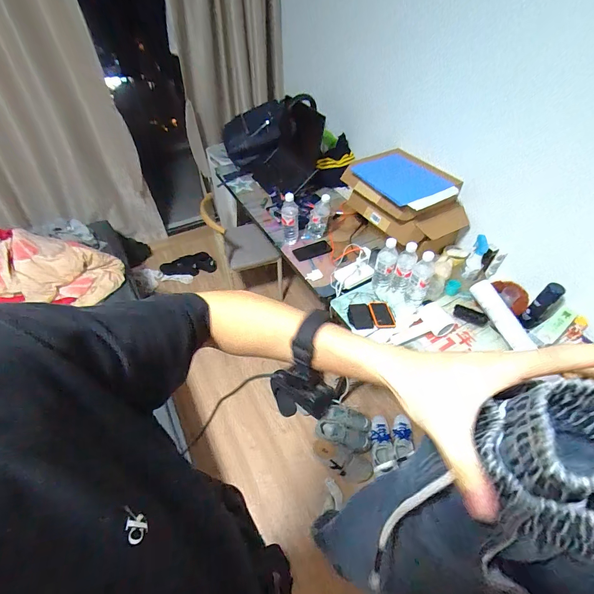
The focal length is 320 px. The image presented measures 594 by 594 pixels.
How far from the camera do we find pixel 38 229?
1.786 meters

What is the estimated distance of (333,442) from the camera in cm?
145.6

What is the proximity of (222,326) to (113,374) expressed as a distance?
12.3 centimetres

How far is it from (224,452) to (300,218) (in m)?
1.151

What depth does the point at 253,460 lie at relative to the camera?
1474mm

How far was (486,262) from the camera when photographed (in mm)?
1185

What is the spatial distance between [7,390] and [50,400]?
0.082ft

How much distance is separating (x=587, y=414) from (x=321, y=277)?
1059mm

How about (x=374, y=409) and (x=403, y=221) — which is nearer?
(x=403, y=221)

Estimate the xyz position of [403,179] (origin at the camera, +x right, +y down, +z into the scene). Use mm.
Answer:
(438, -483, 1319)

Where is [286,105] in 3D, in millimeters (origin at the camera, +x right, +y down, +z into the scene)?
(-49, -889, 1491)

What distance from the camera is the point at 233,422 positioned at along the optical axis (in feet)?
5.186

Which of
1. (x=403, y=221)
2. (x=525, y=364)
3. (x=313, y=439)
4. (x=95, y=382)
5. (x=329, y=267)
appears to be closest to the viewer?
(x=525, y=364)

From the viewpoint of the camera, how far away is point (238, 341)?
14.45 inches

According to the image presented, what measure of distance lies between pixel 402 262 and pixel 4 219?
2.028 metres

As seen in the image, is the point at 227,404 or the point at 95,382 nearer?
the point at 95,382

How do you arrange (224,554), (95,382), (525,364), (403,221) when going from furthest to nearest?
(403,221) > (224,554) > (95,382) > (525,364)

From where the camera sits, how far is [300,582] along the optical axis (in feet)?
3.867

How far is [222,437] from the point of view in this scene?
1544 millimetres

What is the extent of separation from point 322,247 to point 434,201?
1.500ft

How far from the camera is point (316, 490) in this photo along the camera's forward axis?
1.343m

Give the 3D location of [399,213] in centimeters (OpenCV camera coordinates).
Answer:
(35.8, -29.3, 112.6)

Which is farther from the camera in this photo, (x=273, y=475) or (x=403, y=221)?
(x=273, y=475)
